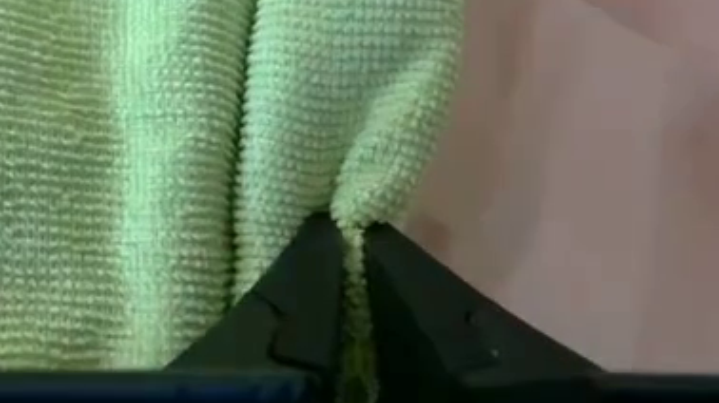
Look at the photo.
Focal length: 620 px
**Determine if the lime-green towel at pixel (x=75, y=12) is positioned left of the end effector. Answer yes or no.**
yes

